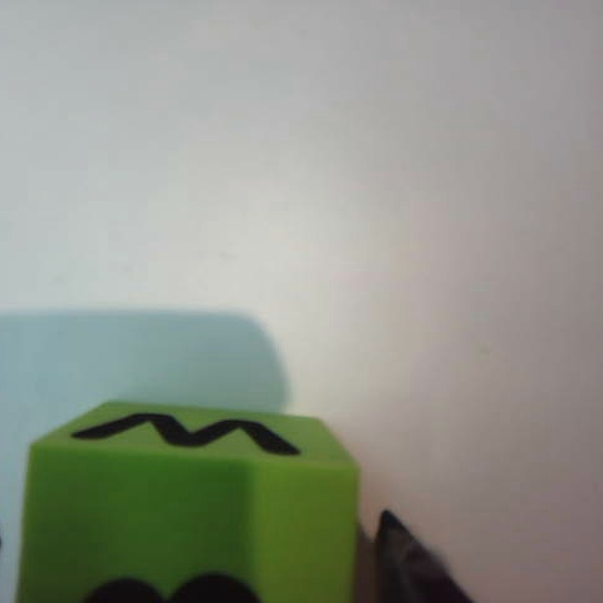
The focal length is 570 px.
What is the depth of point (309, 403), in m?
0.137
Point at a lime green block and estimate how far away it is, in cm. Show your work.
Location: (123, 503)
Opposite edges: (25, 502), (356, 502)
Size in pixels = 356 - 25 = 331 px
Physical size ≈ 5.0 cm
Depth = focal length · physical size / size in pixels = 570 · 5.0 / 331 = 8.6 cm
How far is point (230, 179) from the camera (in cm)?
13.9
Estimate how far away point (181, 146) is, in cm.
13.9
